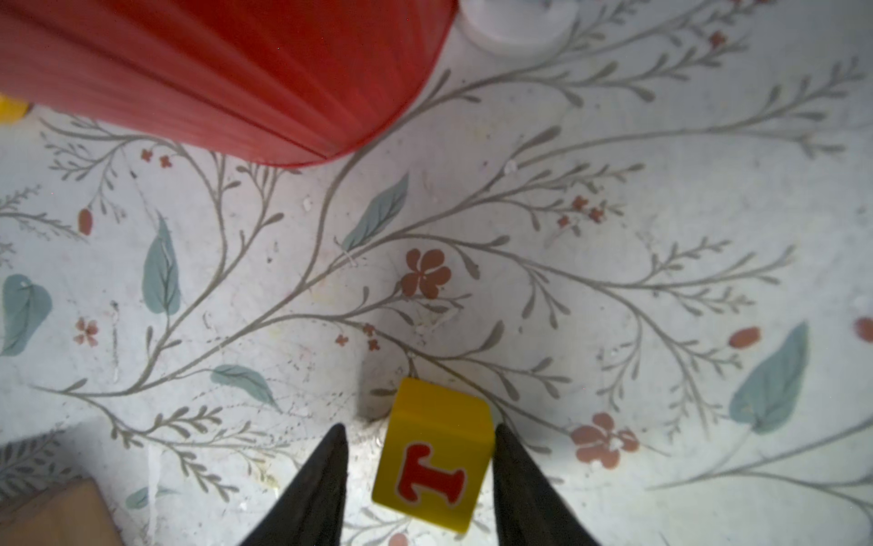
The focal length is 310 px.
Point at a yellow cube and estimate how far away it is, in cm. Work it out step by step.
Location: (438, 450)
Opposite edges: (385, 438), (485, 470)
Size in the image = √((485 − 385)² + (470 − 438)²) = 105 px
Actual size ≈ 2.8 cm
Distance from the camera = focal length × actual size / size in the image = 310 × 2.8 / 105 = 8.3 cm
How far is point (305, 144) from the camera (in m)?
0.075
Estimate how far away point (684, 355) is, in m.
0.091
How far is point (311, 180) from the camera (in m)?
0.095
